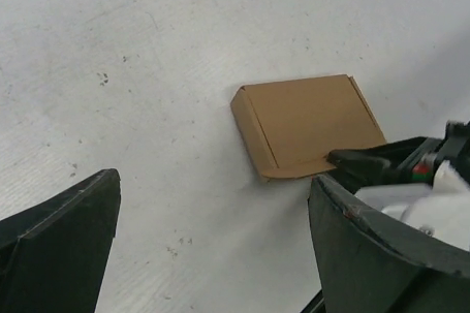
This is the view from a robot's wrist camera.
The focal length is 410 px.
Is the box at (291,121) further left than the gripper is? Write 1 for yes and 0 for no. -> 0
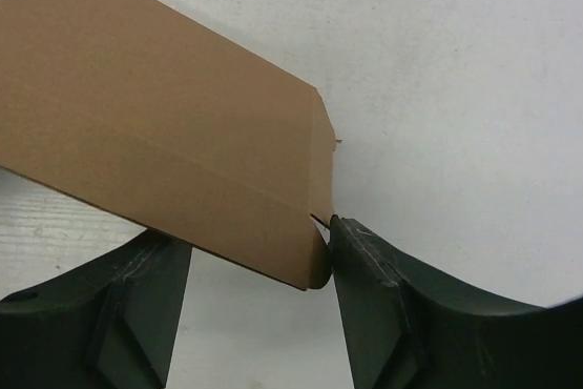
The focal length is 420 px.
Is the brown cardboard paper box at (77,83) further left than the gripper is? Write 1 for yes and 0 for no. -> 1
